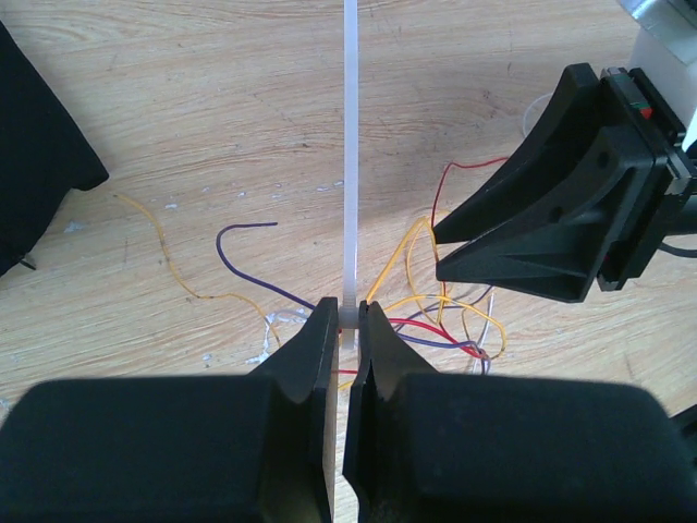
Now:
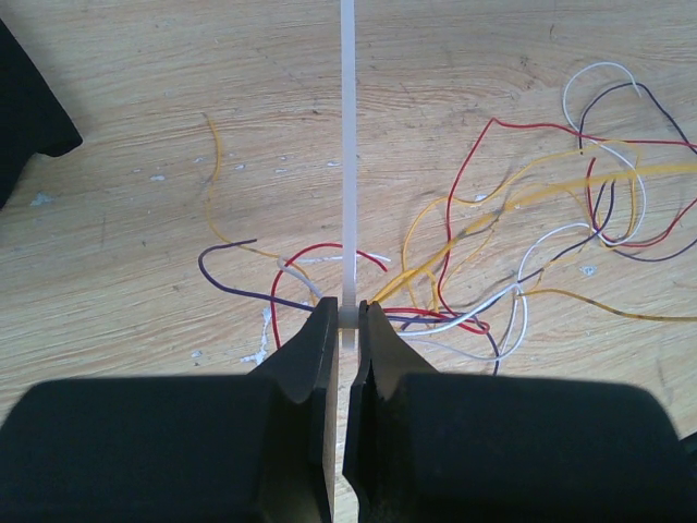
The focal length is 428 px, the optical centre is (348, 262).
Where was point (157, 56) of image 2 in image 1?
[169, 103]
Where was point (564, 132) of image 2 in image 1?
hidden
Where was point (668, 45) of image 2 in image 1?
hidden
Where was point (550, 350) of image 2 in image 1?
[524, 347]
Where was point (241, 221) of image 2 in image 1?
[243, 240]
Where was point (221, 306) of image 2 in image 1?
[228, 315]
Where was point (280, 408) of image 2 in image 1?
on the gripper
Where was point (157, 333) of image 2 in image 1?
[172, 340]
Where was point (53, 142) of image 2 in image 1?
[84, 177]
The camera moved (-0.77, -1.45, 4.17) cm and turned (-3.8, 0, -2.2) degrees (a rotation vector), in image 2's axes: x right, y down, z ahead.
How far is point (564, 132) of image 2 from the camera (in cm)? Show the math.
Same point in image 1: hidden, so can't triangulate
Estimated depth ≈ 36.0 cm
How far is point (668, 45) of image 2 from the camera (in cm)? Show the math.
Same point in image 1: hidden, so can't triangulate
Estimated depth ≈ 39.9 cm
